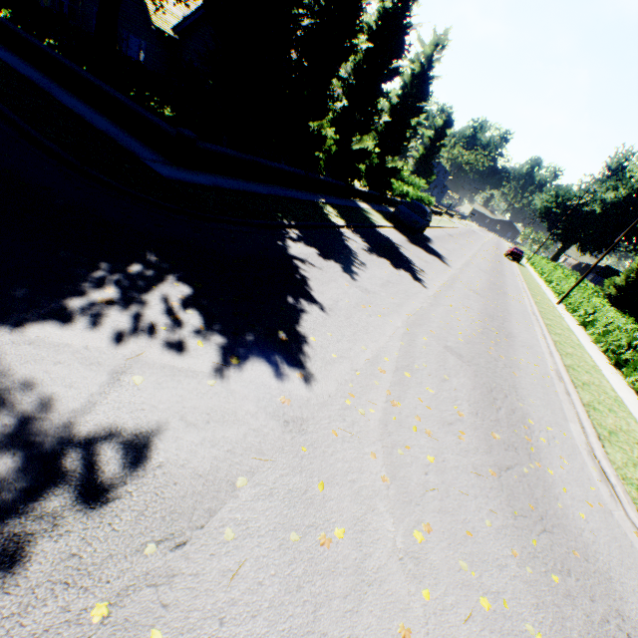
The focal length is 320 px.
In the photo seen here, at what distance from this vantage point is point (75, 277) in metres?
3.80

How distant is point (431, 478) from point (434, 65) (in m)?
26.4

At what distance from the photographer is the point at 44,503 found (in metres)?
2.05

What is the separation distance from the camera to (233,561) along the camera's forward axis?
88.4 inches

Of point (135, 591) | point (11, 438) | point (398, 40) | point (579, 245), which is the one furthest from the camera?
point (579, 245)

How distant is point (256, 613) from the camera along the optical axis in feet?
6.81

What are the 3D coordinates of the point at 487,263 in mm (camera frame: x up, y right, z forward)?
(4477, 13673, 25812)

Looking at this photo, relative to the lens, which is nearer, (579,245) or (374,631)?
(374,631)

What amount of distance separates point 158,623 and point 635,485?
7.69 metres

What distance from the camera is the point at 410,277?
10977 mm

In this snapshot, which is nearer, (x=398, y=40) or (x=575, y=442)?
(x=575, y=442)

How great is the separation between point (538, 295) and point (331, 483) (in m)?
25.2

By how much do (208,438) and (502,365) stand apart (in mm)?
7589

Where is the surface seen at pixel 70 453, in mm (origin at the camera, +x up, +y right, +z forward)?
(-982, -1821, 2336)

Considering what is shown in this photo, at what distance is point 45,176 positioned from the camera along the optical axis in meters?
5.42

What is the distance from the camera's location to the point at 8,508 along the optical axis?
6.42 feet

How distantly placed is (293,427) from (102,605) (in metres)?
1.95

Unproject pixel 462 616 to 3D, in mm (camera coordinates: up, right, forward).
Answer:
(-2447, 1176, 2623)

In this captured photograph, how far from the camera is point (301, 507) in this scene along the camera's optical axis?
2.77m

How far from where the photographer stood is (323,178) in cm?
1611

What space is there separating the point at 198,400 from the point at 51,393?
1.16 meters

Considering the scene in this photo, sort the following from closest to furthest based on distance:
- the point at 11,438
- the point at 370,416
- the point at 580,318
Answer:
the point at 11,438
the point at 370,416
the point at 580,318
